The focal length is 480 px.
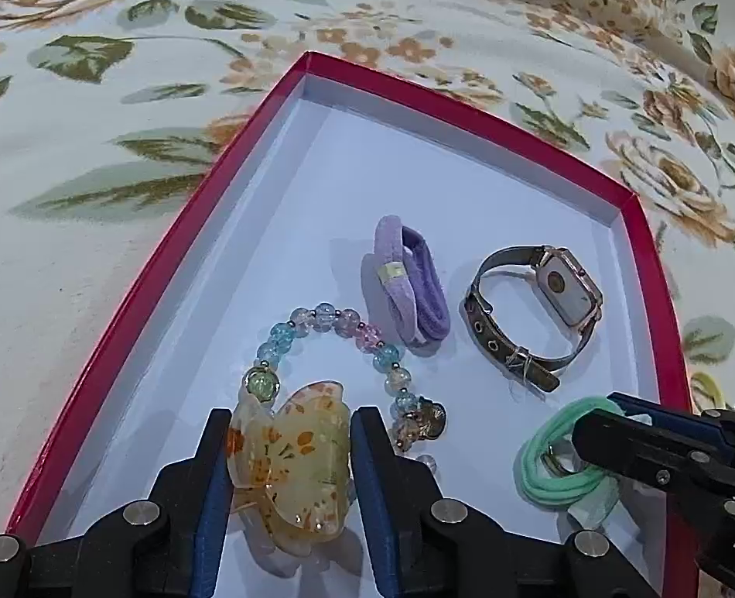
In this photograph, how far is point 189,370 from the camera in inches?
6.21

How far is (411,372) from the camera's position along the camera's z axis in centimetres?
18.6

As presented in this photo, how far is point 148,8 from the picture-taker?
314mm

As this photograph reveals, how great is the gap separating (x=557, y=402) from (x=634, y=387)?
5.9cm

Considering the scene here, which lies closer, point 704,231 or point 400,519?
point 400,519

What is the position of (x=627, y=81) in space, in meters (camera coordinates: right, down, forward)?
(0.301, -0.237, 0.441)

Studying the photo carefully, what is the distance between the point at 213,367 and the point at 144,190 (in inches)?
3.67

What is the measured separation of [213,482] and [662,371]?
220 mm

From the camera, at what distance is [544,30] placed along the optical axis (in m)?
0.447

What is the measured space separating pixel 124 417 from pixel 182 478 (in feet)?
0.230

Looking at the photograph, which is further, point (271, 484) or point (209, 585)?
point (271, 484)

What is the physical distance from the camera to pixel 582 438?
0.534ft

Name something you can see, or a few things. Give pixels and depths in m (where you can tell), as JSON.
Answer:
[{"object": "yellow butterfly hair clip", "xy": [295, 469], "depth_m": 0.115}, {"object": "purple hair tie", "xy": [412, 279]}, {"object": "bead bracelet", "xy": [326, 333]}, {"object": "metal-band watch", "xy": [535, 314]}, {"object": "red-rimmed box", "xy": [447, 106], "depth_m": 0.265}]

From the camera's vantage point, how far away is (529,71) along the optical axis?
1.261ft

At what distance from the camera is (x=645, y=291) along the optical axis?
0.243 metres

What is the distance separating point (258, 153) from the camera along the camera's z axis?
0.222 m

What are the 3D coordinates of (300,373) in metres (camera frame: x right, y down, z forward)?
(-0.024, 0.027, 0.170)
